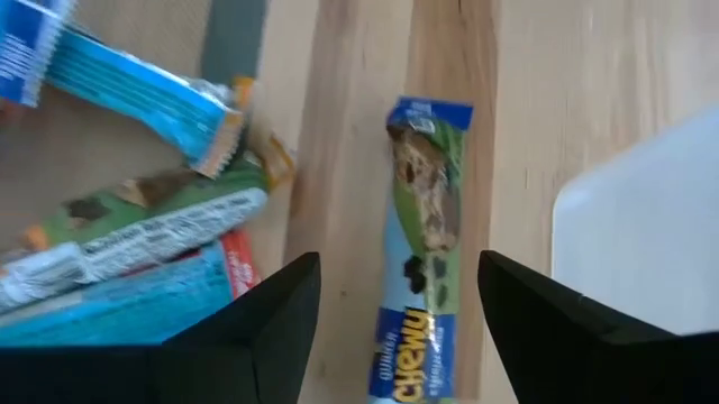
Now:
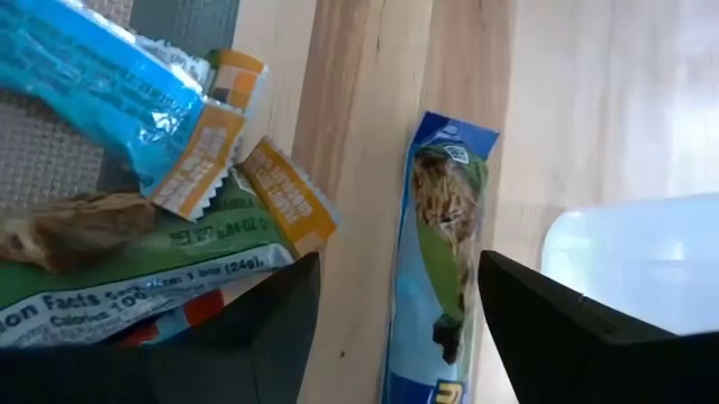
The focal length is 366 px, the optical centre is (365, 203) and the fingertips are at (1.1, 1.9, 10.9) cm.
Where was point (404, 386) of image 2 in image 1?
[386, 315]
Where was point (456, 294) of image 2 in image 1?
[420, 236]
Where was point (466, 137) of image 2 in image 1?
[439, 112]
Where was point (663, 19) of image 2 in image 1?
out of view
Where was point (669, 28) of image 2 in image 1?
out of view
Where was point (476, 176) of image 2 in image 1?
[443, 141]
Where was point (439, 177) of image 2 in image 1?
[402, 144]
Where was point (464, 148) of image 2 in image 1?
[431, 120]
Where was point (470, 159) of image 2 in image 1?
[436, 129]
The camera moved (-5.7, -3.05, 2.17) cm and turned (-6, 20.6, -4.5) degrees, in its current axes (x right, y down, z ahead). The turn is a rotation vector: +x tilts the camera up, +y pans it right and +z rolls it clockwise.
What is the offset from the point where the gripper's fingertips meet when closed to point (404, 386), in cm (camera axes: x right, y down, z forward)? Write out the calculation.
In image 1: (386, 315)
Lens distortion: small
Corrected for the turn = (386, 315) rotated by (6, -20.6, 4.5) degrees = (244, 274)
Shift in x = 244 - 404 = -160 px
Pixels from centre = 244 - 365 = -121 px
Depth = (focal length × move right - pixels from centre × move ahead) / shift = (366 × (-5.7) - (-121) × 2.17) / (-160) = (-2086.2 - (-262.57)) / (-160) = -1823.63 / (-160) = 11.4 cm
Right of the camera = (x - centre x) × depth / focal length = (404 - 365) × 11.4 / 366 = 1.2 cm
Down from the camera = (y - centre y) × depth / focal length = (386 - 203) × 11.4 / 366 = 5.7 cm
From the fingertips = (right, down, depth) - fingertips = (1.2, 5.7, 11.4) - (1.1, 1.9, 10.9) = (0.1, 3.8, 0.5) cm
Would the fingertips close on that exact spot? no
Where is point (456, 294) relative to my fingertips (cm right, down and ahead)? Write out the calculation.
In image 1: (420, 236)
Lens distortion: small
Corrected for the turn = (420, 236) rotated by (6, -20.6, 4.5) degrees = (286, 196)
Shift in x = 286 - 456 = -170 px
Pixels from centre = 286 - 365 = -79 px
Depth = (focal length × move right - pixels from centre × move ahead) / shift = (366 × (-5.7) - (-79) × 2.17) / (-170) = (-2086.2 - (-171.43)) / (-170) = -1914.77 / (-170) = 11.3 cm
Right of the camera = (x - centre x) × depth / focal length = (456 - 365) × 11.3 / 366 = 2.8 cm
Down from the camera = (y - centre y) × depth / focal length = (294 - 203) × 11.3 / 366 = 2.8 cm
From the fingertips = (right, down, depth) - fingertips = (2.8, 2.8, 11.3) - (1.1, 1.9, 10.9) = (1.7, 0.9, 0.4) cm
Would the fingertips close on that exact spot? maybe
